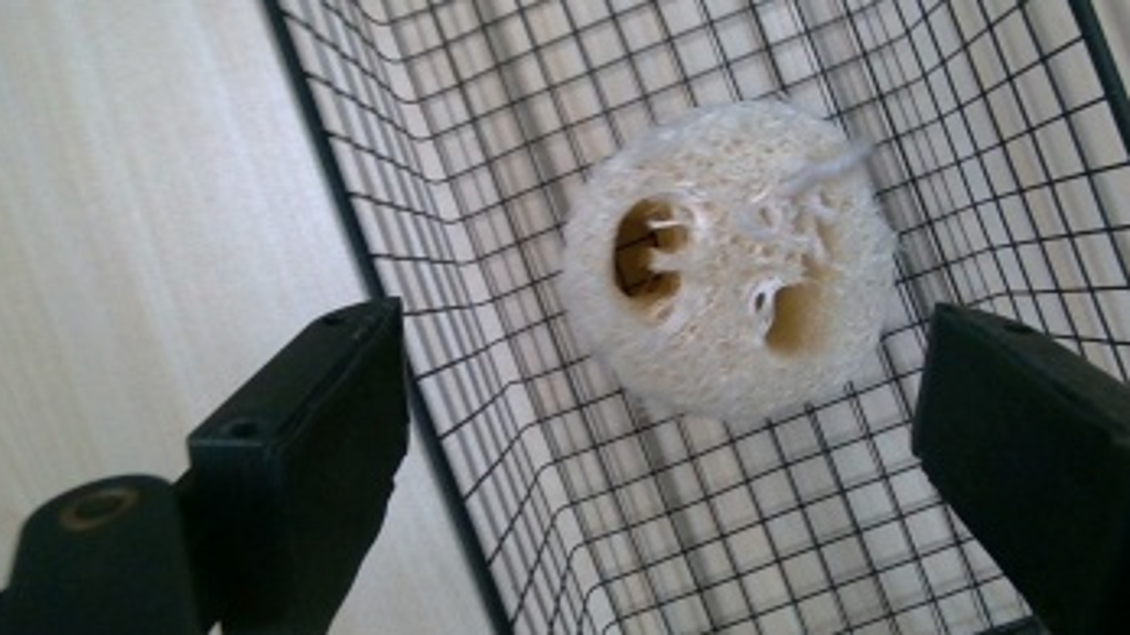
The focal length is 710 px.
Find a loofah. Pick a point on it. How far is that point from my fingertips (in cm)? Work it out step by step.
Where the fingertips would meet: pixel (647, 327), depth ≈ 11.2 cm
Loofah: pixel (724, 281), depth ≈ 13.3 cm
Ahead = object depth − fingertip depth = 13.3 − 11.2 = 2.1 cm
Right of the fingertips ≈ 1.6 cm
Down from the fingertips ≈ -0.7 cm
Straight-line distance = √(ahead² + right² + down²) = √(2.1² + 1.6² + (-0.7)²) = 2.7 cm
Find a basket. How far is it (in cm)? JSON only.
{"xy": [503, 27], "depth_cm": 21.6}
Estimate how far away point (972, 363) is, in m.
0.09
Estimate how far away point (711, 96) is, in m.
0.21
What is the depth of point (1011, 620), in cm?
21.0
